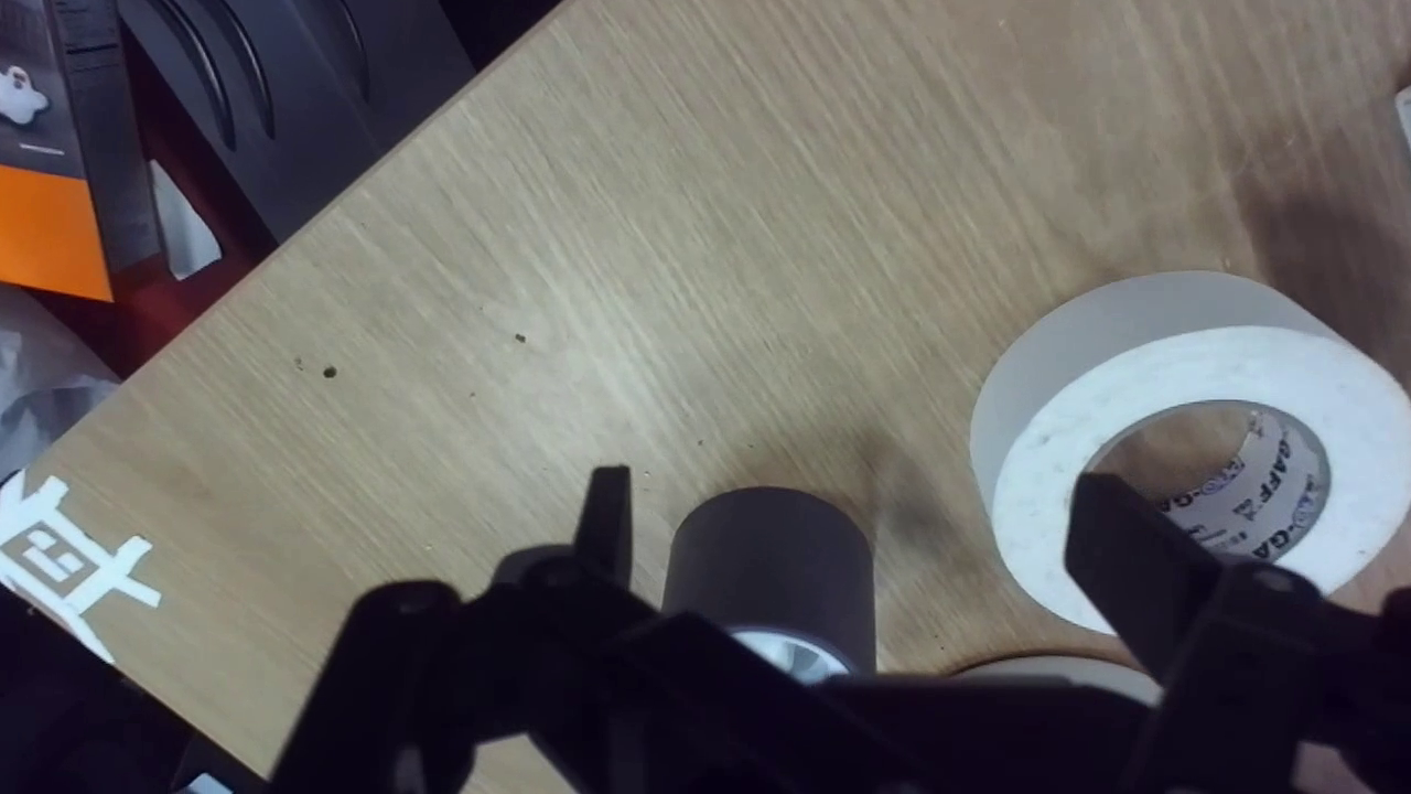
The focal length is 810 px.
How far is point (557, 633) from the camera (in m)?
0.104
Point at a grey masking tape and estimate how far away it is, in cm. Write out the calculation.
Position in the image: (772, 564)
Endpoints: (674, 533), (873, 595)
Apparent span = √((873 - 674)² + (595 - 533)²) = 208 px
Physical span ≈ 9.2 cm
Depth = focal length · physical span / apparent span = 810 · 9.2 / 208 = 35.8 cm
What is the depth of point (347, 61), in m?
0.760
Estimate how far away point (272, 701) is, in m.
0.489
